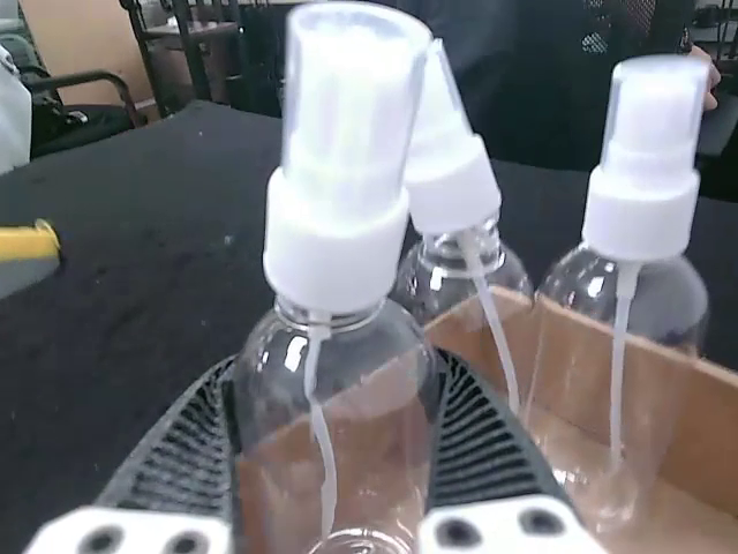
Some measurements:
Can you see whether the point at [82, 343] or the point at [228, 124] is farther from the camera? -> The point at [228, 124].
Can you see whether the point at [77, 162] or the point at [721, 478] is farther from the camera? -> The point at [77, 162].
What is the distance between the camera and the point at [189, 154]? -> 48.7cm, roughly.
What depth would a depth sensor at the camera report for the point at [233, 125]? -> The depth is 54.3cm.
